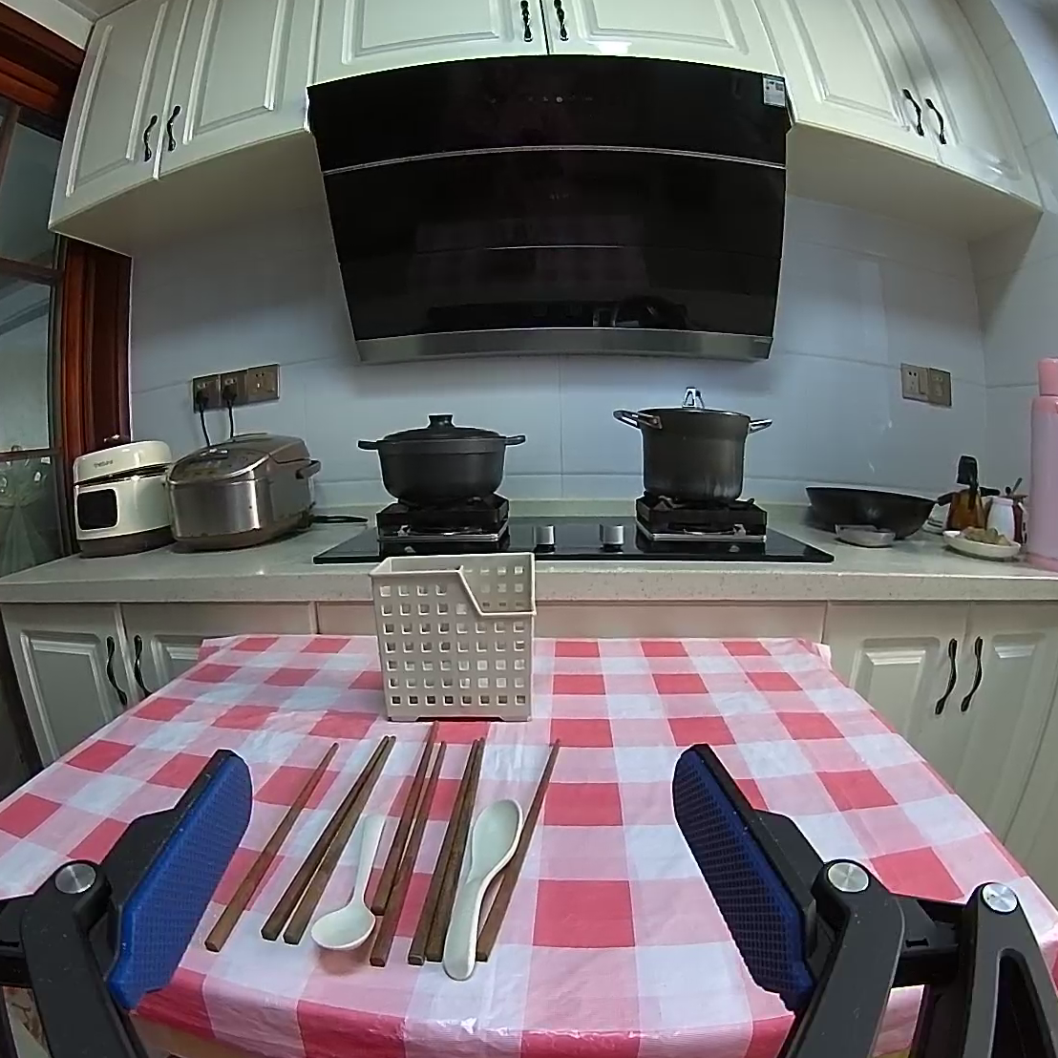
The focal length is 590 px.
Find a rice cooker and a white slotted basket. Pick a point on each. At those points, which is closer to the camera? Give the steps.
Rice cooker: pixel (117, 484), depth ≈ 107.9 cm
White slotted basket: pixel (452, 618), depth ≈ 53.1 cm
Compare the depths: 53.1 < 107.9
Answer: white slotted basket
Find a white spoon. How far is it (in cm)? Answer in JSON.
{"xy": [495, 837], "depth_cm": 36.8}
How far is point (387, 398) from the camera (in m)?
1.324
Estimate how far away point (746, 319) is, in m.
1.034
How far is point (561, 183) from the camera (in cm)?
89.6
